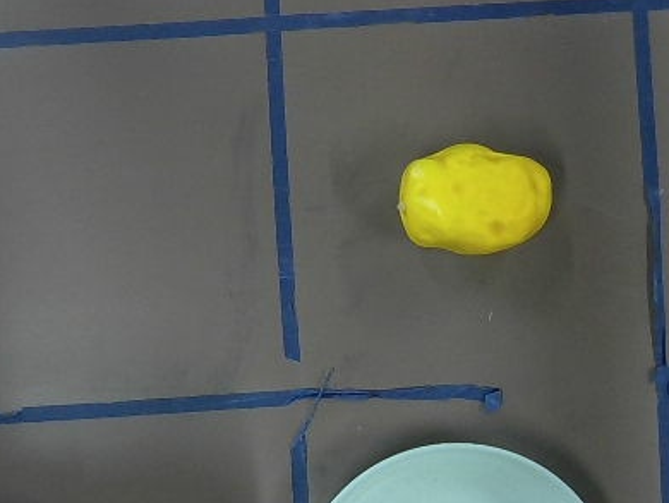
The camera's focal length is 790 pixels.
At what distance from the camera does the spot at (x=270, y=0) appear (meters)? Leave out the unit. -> 0.513
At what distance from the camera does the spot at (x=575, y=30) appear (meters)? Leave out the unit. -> 0.524
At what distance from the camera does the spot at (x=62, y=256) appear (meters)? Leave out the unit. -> 0.499
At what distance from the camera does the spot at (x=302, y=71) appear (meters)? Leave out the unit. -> 0.513
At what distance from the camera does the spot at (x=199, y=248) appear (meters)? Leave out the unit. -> 0.504
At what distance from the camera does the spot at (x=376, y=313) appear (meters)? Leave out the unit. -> 0.510
